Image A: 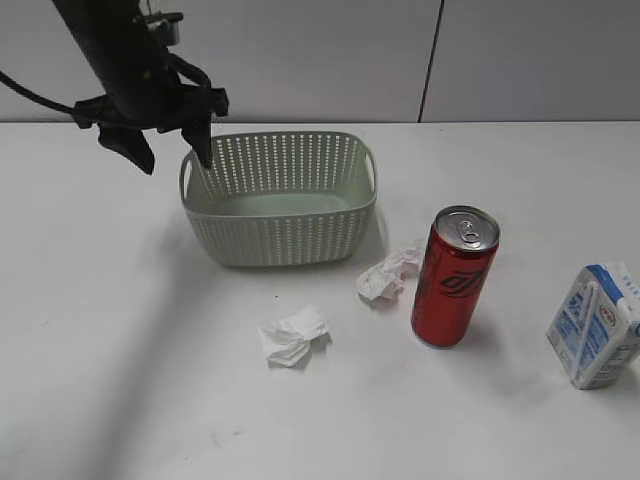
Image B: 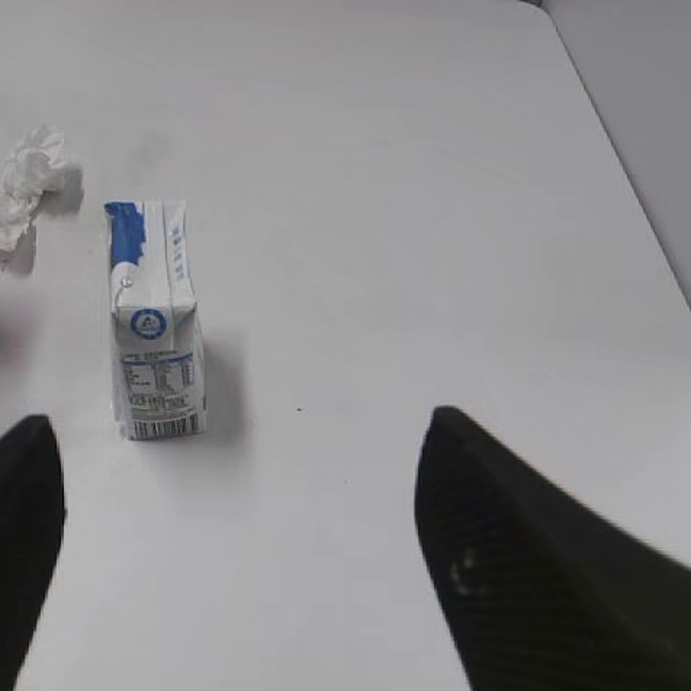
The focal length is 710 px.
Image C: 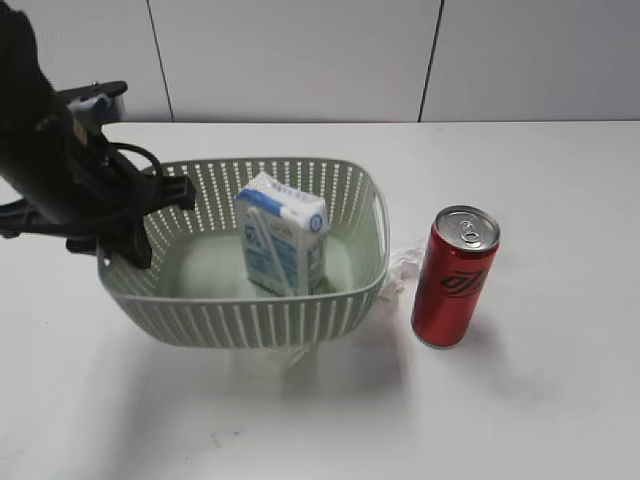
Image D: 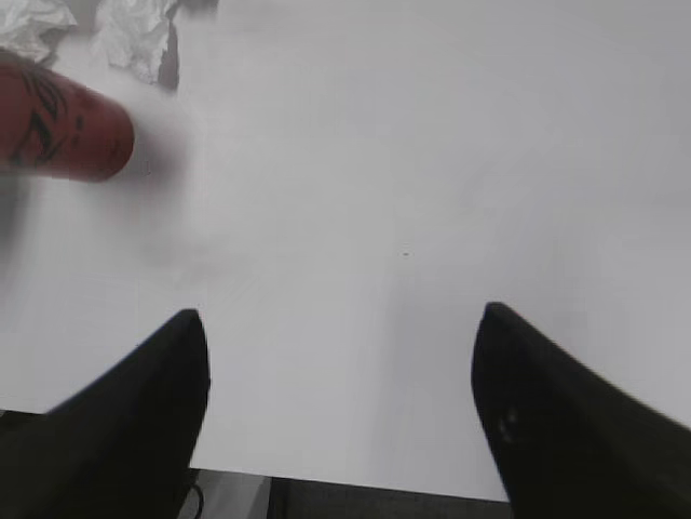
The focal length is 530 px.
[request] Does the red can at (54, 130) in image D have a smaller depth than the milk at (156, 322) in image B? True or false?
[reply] True
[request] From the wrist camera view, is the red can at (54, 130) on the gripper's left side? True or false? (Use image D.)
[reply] True
